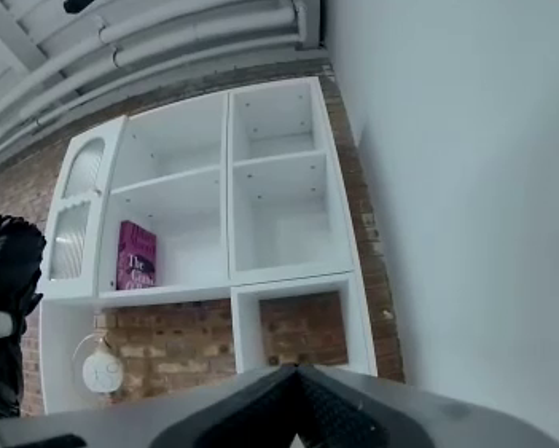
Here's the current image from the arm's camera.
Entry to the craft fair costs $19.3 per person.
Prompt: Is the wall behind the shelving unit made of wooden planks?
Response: No, it's brick

Prompt: How much is the distance from the pink book @ (136,254) to pixel (516,166)?
Response: 969 mm.

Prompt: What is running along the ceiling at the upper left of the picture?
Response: White pipes

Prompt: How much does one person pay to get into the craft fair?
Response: $19.3

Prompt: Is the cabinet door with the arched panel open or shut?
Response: Open

Prompt: Out of pixel (378,286) and pixel (351,115), which is closer in?
Response: Pixel (378,286).

